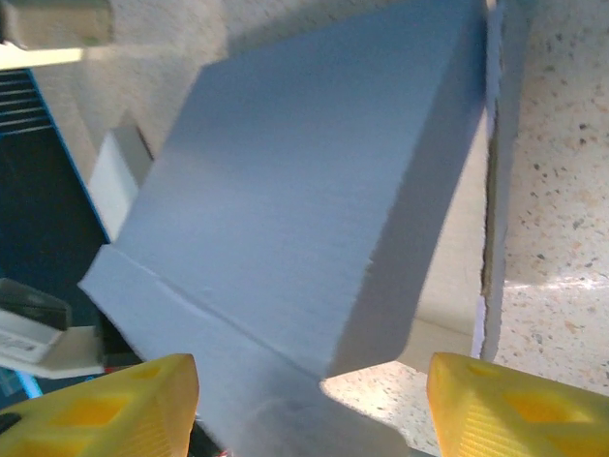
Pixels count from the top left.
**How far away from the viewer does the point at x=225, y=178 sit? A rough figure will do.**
Approximately 0.18 m.

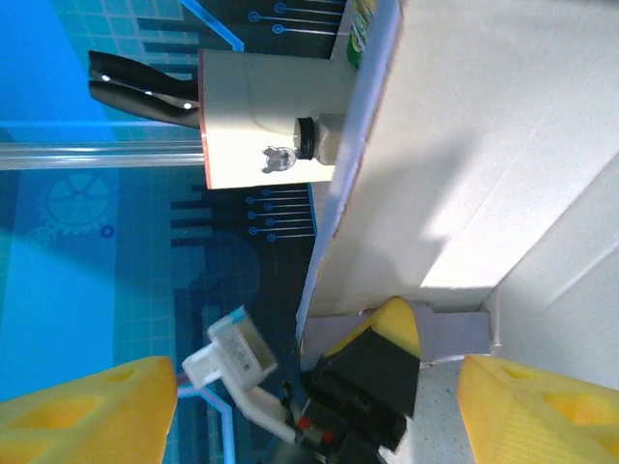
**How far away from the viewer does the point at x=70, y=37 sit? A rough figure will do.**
Approximately 0.57 m.

